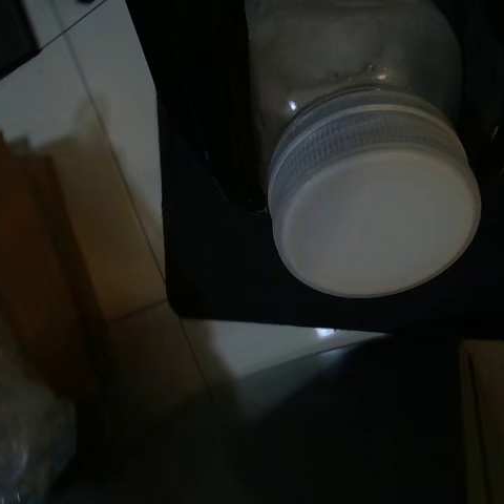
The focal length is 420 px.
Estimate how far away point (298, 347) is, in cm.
79.4
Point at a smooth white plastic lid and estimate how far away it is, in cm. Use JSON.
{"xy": [374, 200], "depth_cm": 6.4}
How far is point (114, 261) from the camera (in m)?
0.891
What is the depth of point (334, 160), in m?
0.060
